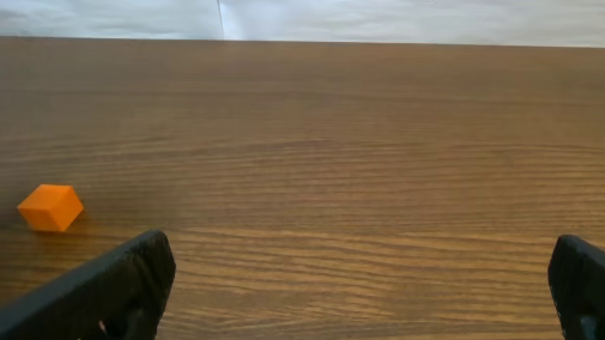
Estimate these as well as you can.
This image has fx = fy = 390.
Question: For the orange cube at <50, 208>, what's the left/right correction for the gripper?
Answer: 24.8 centimetres left

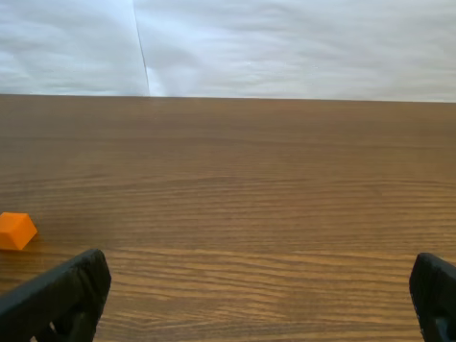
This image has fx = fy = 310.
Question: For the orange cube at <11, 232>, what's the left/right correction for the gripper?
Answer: 24.8 centimetres left

